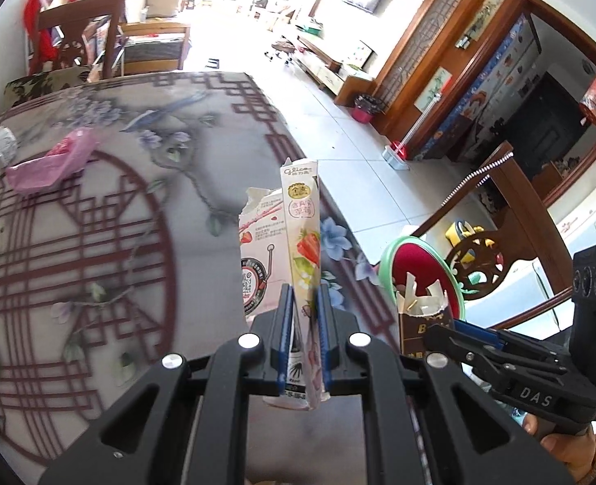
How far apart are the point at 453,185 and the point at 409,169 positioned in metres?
0.73

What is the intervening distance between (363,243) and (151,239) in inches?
50.27

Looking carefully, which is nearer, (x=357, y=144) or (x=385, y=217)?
(x=385, y=217)

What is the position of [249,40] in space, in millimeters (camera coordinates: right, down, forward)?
(-720, -2807, 2656)

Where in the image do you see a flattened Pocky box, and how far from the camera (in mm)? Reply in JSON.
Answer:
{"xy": [302, 225], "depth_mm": 137}

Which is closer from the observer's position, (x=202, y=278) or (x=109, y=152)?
(x=202, y=278)

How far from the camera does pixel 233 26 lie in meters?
2.91

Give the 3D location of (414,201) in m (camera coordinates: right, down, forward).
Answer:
(0.928, -0.319, 1.836)

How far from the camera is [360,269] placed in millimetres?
322

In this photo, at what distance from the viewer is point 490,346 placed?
11.2cm

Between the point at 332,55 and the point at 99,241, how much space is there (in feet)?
9.94

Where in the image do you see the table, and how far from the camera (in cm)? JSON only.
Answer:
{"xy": [103, 225], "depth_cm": 22.7}

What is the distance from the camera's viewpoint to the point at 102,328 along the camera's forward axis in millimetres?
179

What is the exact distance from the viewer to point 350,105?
7.681 feet

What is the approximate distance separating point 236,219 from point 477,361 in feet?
0.92

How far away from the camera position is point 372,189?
5.613ft

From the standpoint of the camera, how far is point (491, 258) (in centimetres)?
49.3

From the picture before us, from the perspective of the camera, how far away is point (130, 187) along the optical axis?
0.26m

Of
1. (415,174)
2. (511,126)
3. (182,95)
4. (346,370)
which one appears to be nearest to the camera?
(346,370)
